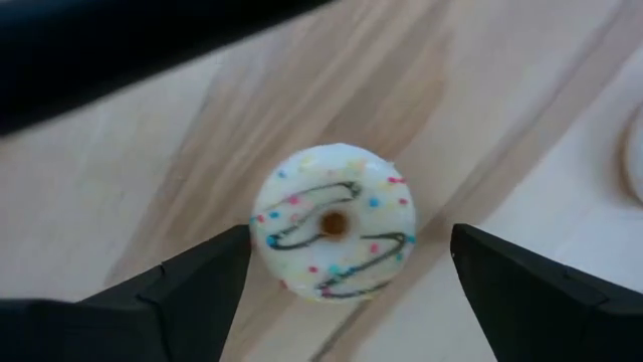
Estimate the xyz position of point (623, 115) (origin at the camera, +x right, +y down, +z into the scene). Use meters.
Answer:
(0.102, -0.024, 0.110)

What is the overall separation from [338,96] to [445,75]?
0.04m

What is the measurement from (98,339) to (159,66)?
3.31 inches

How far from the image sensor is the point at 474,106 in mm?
107

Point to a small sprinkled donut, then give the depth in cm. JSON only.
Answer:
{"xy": [334, 221], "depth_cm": 9.8}

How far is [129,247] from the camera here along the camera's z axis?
0.375ft

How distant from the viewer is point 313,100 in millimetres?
105

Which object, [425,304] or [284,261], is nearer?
[284,261]

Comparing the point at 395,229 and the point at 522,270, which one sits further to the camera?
the point at 395,229

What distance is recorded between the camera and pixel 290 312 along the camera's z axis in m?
0.12

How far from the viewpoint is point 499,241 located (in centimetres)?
8.9

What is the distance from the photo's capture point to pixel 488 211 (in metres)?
0.12

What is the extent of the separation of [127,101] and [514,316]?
0.12m

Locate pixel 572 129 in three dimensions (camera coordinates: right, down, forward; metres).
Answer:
(0.085, -0.019, 0.110)

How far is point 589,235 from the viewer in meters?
0.12

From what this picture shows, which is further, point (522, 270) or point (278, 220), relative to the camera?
point (278, 220)

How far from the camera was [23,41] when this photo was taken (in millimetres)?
99

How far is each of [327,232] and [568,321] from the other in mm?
60
